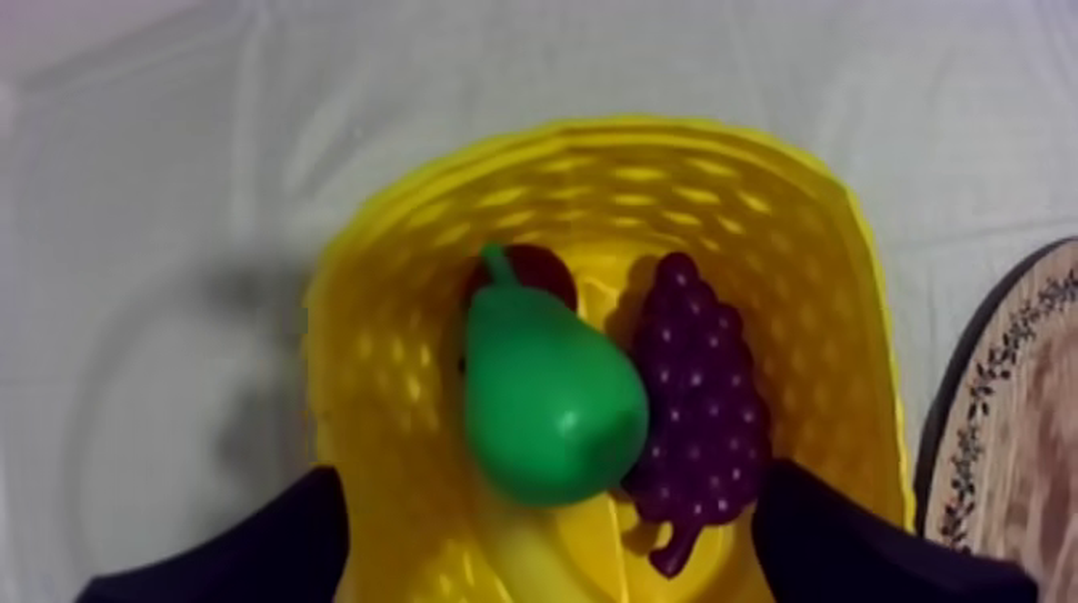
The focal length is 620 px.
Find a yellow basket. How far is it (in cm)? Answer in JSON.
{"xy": [809, 273], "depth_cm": 21.4}
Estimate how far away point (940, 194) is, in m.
0.296
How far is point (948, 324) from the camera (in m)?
0.288
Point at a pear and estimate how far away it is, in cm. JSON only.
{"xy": [551, 408], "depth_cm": 21.7}
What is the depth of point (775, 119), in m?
0.302
